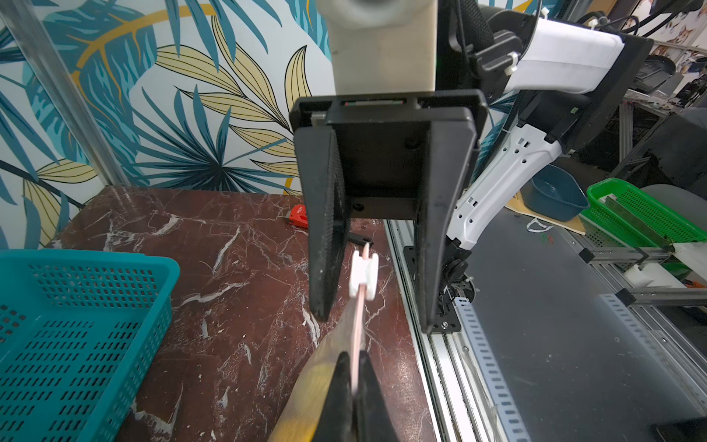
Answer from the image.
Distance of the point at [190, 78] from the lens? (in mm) 530 mm
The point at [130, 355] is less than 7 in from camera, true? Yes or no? No
